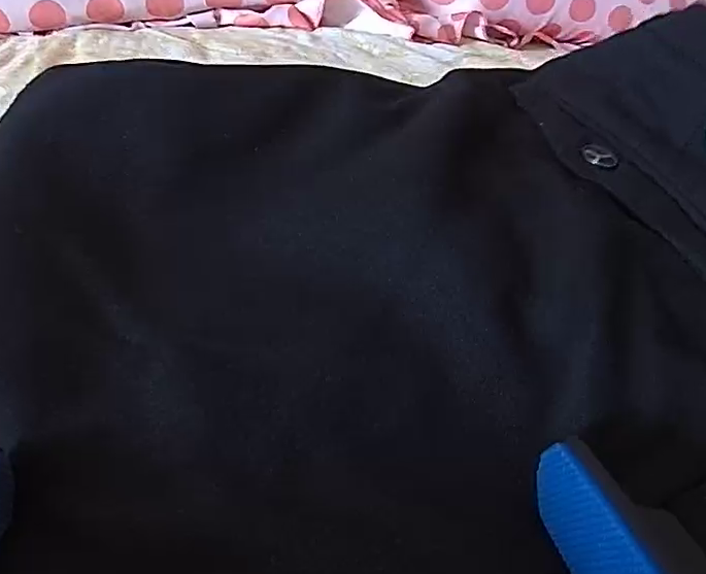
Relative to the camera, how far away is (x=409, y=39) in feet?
1.488

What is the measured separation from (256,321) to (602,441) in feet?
0.270

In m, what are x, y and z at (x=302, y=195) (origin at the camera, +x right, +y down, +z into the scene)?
(-0.014, -0.026, 0.177)

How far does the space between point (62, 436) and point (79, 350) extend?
23 millimetres

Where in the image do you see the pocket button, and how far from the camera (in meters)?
(596,156), 0.215 meters

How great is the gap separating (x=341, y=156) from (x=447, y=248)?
50 millimetres

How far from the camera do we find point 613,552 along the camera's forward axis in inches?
3.38

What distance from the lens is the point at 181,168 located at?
179mm

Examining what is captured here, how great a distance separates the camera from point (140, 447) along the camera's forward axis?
114 mm

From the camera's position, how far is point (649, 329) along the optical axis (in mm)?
153

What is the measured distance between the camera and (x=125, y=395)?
122 mm

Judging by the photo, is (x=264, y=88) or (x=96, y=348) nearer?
(x=96, y=348)

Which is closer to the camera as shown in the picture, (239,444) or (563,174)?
(239,444)

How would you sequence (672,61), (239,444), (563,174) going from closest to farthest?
(239,444)
(563,174)
(672,61)

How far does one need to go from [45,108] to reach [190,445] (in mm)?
142

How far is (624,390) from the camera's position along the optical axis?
0.138m

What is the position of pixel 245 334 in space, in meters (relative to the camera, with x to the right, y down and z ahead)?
(-0.024, 0.011, 0.140)

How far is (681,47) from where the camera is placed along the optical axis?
0.774ft
